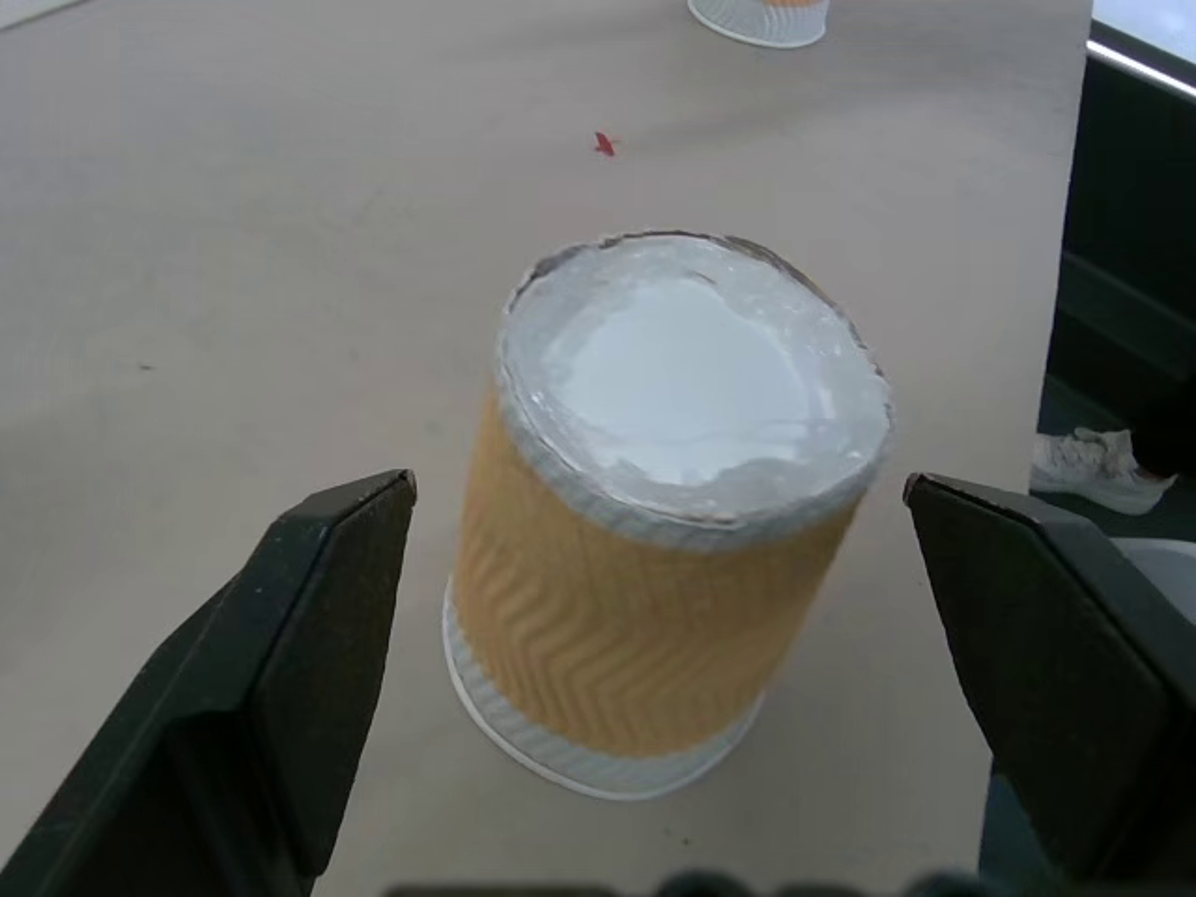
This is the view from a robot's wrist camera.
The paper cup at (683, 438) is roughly 5.2 cm across.
